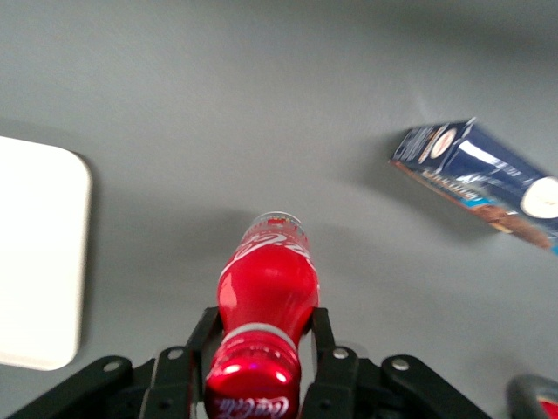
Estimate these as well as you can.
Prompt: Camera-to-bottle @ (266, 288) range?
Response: 15.0 centimeters

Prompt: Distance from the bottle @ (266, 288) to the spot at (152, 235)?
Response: 27.1 centimeters

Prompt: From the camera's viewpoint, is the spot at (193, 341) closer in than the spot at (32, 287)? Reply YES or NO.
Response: YES

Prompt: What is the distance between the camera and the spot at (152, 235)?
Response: 38.1 centimeters

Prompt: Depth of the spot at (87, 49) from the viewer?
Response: 34.3 centimeters

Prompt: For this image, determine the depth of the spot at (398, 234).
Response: 38.0 centimeters

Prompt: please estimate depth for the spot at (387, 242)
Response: 38.1 centimeters

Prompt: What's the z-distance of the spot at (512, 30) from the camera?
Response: 33.9 centimeters

